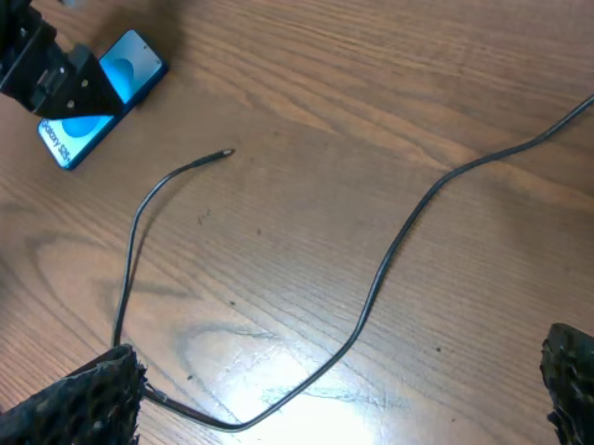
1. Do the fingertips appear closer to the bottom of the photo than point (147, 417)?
No.
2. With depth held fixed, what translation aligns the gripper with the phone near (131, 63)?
Shift 20.6 centimeters to the left and 4.8 centimeters up.
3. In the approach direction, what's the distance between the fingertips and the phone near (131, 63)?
Something like 37.0 centimeters.
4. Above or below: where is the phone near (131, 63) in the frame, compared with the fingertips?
In the frame, the phone near (131, 63) is above the fingertips.
